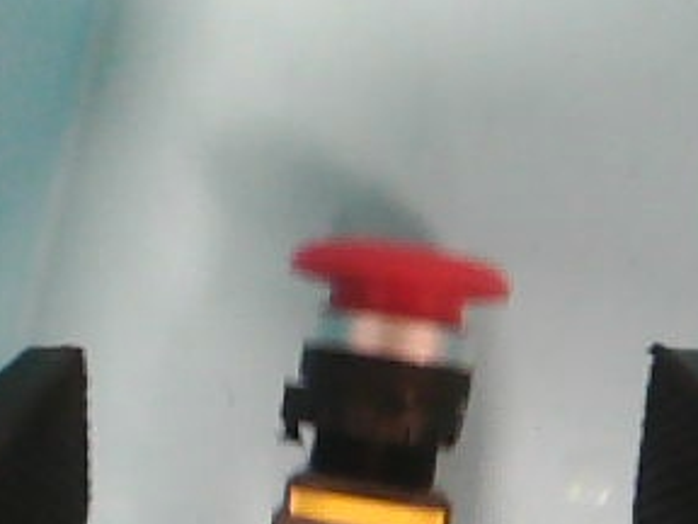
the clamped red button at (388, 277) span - 0.040 m
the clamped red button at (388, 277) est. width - 0.012 m
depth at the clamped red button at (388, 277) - 0.206 m
